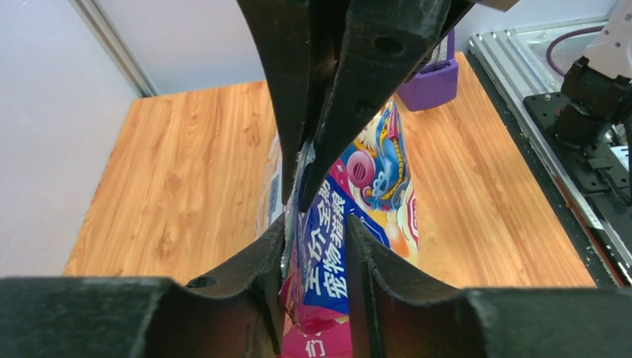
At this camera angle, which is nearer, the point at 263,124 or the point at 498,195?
the point at 498,195

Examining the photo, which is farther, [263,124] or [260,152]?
[263,124]

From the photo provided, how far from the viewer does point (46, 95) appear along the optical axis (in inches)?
19.00

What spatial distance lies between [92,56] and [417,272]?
28.40 inches

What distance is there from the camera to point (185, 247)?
0.469m

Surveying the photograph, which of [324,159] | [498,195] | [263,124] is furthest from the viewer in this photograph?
[263,124]

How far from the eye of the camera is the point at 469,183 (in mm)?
478

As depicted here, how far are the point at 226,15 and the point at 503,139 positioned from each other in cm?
54.6

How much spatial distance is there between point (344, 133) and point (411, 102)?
48.4cm

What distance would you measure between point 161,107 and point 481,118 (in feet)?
2.033

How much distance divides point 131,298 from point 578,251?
0.521m

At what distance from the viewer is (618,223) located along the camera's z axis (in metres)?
0.414

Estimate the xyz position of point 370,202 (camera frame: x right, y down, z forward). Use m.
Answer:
(0.044, 0.018, 0.287)

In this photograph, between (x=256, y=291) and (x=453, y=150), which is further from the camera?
(x=453, y=150)

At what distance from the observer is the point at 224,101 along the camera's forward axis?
2.146 ft

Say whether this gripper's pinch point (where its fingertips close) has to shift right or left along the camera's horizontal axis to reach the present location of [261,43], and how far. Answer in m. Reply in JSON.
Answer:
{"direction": "left", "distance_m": 0.017}

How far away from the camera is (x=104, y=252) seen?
0.479 m

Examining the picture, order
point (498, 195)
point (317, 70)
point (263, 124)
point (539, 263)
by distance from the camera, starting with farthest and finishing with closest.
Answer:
point (263, 124) → point (498, 195) → point (539, 263) → point (317, 70)

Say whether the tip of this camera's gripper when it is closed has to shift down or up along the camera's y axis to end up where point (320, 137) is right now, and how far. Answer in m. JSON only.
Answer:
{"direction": "up", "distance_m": 0.035}

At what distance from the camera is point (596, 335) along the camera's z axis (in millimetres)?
31

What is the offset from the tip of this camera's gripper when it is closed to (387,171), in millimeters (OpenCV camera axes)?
(63, -28, 154)

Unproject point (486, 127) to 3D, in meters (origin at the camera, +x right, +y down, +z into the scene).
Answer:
(0.274, -0.090, 0.535)

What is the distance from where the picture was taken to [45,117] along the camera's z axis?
47.4 centimetres

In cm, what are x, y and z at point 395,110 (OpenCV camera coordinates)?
(7.6, -7.3, 33.1)

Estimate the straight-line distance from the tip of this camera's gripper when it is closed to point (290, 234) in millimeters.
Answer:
31

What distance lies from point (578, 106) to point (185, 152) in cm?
62.3

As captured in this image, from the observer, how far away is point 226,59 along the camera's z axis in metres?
0.684
